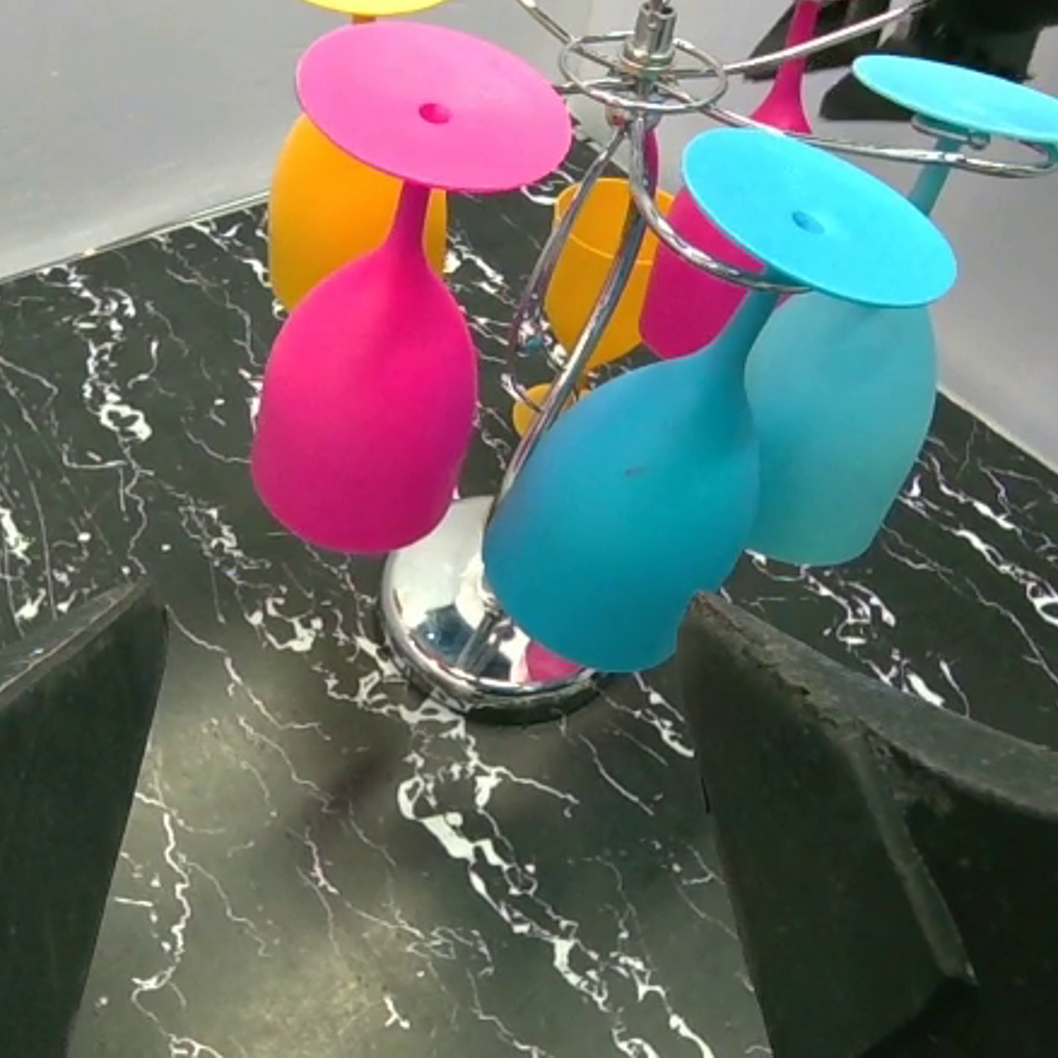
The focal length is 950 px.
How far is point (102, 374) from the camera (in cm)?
64.5
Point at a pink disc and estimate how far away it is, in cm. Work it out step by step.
Pixel: (415, 100)
Edges: (300, 68), (569, 145)
Size in the image = sqrt((569 - 300)**2 + (145 - 68)**2) = 280 px
Actual size ~ 7.4 cm
Depth = focal length * actual size / size in the image = 950 * 7.4 / 280 = 25.1 cm
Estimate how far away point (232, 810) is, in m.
0.457
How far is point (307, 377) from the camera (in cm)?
31.7
